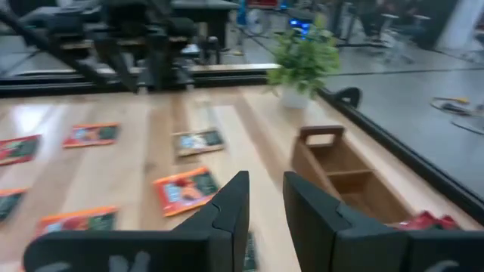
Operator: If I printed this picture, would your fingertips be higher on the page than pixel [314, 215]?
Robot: yes
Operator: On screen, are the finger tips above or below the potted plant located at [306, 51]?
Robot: below
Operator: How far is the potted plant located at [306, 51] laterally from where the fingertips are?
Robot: right: 10.8 cm
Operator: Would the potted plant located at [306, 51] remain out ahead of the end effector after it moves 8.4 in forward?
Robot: yes
